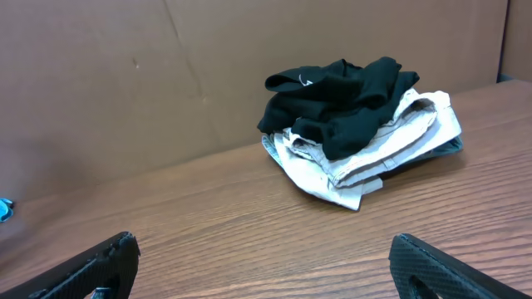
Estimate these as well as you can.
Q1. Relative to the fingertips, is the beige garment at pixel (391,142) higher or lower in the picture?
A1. higher

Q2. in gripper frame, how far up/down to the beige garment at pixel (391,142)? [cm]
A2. down 7.1

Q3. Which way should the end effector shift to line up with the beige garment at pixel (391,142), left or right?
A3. right

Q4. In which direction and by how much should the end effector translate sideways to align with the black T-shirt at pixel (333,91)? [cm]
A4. right 9.8

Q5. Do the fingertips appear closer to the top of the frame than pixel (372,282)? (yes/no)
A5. yes

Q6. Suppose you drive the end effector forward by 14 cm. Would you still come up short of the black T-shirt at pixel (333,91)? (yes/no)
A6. yes

